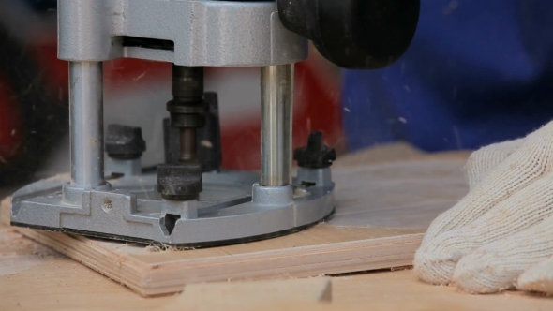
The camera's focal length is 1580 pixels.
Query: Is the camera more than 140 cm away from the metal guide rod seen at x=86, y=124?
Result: No.
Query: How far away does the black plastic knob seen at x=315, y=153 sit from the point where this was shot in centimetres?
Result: 90.2 cm.
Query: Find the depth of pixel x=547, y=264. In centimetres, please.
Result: 76.1 cm.
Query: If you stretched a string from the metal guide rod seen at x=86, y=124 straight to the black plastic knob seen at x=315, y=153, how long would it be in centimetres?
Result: 14.4 cm.
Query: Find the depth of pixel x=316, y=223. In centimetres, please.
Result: 86.9 cm.
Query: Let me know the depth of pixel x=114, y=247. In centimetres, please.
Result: 81.4 cm.
